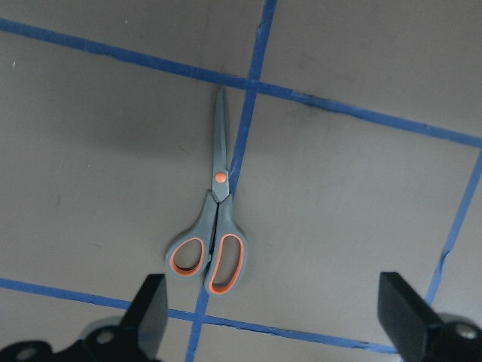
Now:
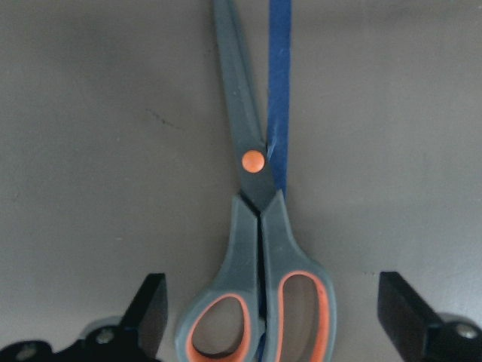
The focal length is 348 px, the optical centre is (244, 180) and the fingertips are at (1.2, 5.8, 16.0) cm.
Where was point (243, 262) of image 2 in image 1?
[206, 224]
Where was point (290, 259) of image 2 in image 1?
[229, 227]
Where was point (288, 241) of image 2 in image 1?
[230, 218]
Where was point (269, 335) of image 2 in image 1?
[211, 263]
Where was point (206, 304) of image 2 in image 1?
[184, 241]
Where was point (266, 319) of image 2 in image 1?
[212, 254]
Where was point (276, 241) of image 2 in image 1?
[224, 217]
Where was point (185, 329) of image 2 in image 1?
[171, 251]
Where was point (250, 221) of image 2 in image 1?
[213, 205]
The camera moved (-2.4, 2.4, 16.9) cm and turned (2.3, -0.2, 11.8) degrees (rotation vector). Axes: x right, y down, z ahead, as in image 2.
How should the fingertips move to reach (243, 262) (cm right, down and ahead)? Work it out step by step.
In image 1: (206, 224)
Lens distortion: small
Without the rotation = (206, 224) rotated by (-2.3, 0.2, -11.8) degrees = (218, 245)
Disparity in x = 218 - 243 = -25 px
Pixels from centre = 218 - 244 = -26 px
Depth = (focal length * move right - pixels from centre * move ahead) / disparity = (348 * (-2.4) - (-26) * 16.9) / (-25) = (-835.2 - (-439.4)) / (-25) = -395.8 / (-25) = 15.8 cm
Right of the camera = (x - centre x) * depth / focal length = (243 - 244) * 15.8 / 348 = 0.0 cm
Down from the camera = (y - centre y) * depth / focal length = (262 - 180) * 15.8 / 348 = 3.7 cm
Offset = (right, down, depth) - fingertips = (0.0, 3.7, 15.8) - (1.2, 5.8, 16.0) = (-1.2, -2.1, -0.2) cm
Would closing now pinch that exact spot? no
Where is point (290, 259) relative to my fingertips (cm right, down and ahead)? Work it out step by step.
In image 1: (229, 227)
Lens distortion: small
Without the rotation = (229, 227) rotated by (-2.3, 0.2, -11.8) degrees = (242, 243)
Disparity in x = 242 - 290 = -48 px
Pixels from centre = 242 - 244 = -2 px
Depth = (focal length * move right - pixels from centre * move ahead) / disparity = (348 * (-2.4) - (-2) * 16.9) / (-48) = (-835.2 - (-33.8)) / (-48) = -801.4 / (-48) = 16.7 cm
Right of the camera = (x - centre x) * depth / focal length = (290 - 244) * 16.7 / 348 = 2.2 cm
Down from the camera = (y - centre y) * depth / focal length = (259 - 180) * 16.7 / 348 = 3.8 cm
Offset = (right, down, depth) - fingertips = (2.2, 3.8, 16.7) - (1.2, 5.8, 16.0) = (1.0, -2.0, 0.7) cm
Would closing now pinch that exact spot? no
